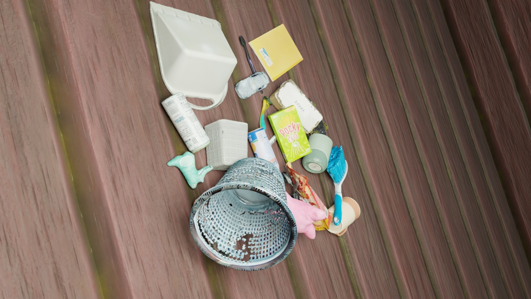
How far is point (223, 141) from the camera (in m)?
0.94
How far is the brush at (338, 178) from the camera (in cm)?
122.4
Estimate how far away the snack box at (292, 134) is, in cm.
114.8
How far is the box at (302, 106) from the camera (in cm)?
119.9
